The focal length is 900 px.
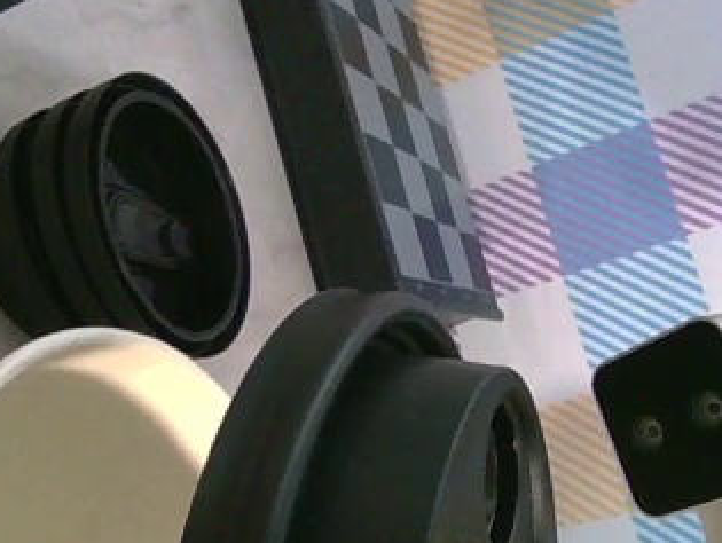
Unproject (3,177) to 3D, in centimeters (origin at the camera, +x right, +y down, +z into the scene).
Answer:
(-10.1, -2.7, 25.3)

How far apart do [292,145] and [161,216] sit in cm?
19.1

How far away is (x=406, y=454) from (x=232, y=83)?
1.304 feet

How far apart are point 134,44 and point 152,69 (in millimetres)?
13

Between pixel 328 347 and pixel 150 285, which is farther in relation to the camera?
pixel 150 285

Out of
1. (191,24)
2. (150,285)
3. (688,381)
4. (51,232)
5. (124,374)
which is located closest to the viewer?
(124,374)

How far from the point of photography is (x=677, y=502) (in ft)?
0.71

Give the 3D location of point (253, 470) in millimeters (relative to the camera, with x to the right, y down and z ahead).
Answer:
(-10, 19, 83)

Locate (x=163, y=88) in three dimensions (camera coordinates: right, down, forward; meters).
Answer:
(-0.063, -0.058, 0.290)

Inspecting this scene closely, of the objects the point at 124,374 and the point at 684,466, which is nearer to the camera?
the point at 124,374

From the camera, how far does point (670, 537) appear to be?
611mm

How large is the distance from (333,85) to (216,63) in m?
0.06

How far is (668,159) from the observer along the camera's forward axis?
654mm

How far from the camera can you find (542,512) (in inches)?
4.96

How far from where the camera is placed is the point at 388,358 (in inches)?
4.14

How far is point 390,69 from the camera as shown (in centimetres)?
56.5

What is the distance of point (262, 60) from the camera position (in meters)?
0.49

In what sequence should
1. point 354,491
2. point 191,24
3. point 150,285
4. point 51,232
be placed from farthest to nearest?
point 191,24, point 150,285, point 51,232, point 354,491

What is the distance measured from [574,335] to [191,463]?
1.777ft

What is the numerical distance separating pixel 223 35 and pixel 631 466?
32.9 cm

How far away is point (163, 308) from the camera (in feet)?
0.94

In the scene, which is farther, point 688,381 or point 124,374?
point 688,381

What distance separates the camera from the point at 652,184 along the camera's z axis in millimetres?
656
